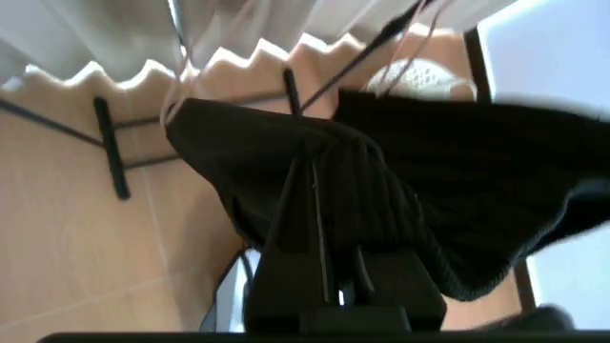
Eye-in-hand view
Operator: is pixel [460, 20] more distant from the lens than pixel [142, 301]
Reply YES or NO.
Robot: YES
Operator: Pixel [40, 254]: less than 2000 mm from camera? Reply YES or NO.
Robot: YES
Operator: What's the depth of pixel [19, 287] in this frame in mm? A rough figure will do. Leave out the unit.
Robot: 1050
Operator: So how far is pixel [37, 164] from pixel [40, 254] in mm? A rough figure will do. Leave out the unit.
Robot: 319
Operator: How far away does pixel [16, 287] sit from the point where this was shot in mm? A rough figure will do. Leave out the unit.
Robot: 1048
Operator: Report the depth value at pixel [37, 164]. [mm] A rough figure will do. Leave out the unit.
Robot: 1102
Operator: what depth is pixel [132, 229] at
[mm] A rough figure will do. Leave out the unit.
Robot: 1161
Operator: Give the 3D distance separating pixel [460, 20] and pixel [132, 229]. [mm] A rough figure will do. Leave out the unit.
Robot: 1683
